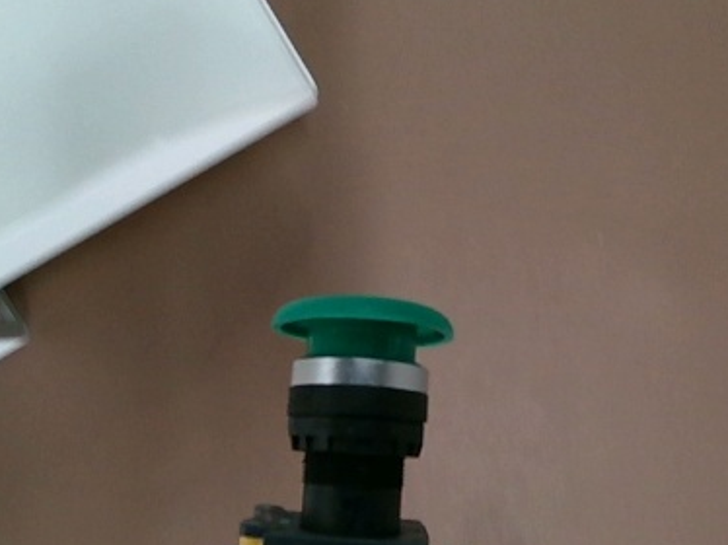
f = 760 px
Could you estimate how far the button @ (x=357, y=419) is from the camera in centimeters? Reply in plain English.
The camera depth at the button @ (x=357, y=419) is 14.5 cm.
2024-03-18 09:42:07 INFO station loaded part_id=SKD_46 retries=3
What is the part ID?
The part ID is SKD_46.
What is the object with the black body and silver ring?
It is a push button with a green mushroom-shaped cap.
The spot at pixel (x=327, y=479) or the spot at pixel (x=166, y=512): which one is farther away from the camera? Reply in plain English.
For the spot at pixel (x=327, y=479) versus the spot at pixel (x=166, y=512), the deeper object is the spot at pixel (x=166, y=512).
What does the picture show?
A green mushroom-head push button lies on a plain brown surface, with part of a white object in the upper left corner.
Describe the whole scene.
A push button with a green cap, a silver ring and a black body sits at the bottom of the view on a brown surface. A white, flat-looking object with a straight edge and a corner fills the upper left. The rest of the surface is bare.
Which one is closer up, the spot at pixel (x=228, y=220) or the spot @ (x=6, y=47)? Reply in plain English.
Of the spot @ (x=6, y=47) and the spot at pixel (x=228, y=220), the one nearer the lens is the spot @ (x=6, y=47).
